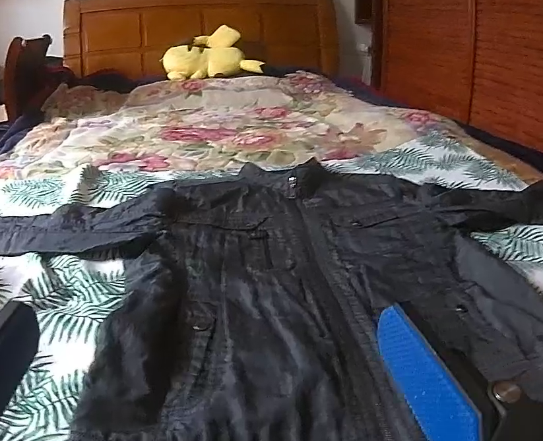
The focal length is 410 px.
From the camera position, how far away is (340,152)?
3.387 ft

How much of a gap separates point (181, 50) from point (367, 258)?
5.232 feet

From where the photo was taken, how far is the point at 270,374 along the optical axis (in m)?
0.342

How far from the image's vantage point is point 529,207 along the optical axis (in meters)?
0.624

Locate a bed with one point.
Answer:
(56, 416)

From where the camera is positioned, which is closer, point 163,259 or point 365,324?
point 365,324

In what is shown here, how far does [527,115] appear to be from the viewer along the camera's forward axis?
1018 millimetres

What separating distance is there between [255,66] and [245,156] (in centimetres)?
98.3

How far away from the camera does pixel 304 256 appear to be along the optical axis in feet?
1.929

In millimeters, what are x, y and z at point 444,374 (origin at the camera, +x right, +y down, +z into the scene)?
(41, 36, 84)

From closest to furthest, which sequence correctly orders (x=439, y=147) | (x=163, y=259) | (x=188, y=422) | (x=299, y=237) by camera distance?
(x=188, y=422), (x=163, y=259), (x=299, y=237), (x=439, y=147)

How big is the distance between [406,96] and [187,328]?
1.615 meters

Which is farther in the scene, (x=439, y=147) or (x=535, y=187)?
(x=439, y=147)

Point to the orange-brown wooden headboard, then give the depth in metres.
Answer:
[201, 20], 1.907 metres

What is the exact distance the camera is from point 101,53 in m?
1.834

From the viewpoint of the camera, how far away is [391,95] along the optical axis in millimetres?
1829

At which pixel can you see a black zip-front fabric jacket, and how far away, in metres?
[280, 310], 0.445 metres

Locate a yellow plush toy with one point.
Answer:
(210, 58)

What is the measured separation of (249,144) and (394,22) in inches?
44.10

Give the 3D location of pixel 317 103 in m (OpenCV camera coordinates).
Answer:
(0.191, -0.464, 1.582)

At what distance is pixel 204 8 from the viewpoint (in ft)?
6.204

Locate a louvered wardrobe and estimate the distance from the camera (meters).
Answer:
(517, 0), 0.927 meters

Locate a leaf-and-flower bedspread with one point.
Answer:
(233,132)
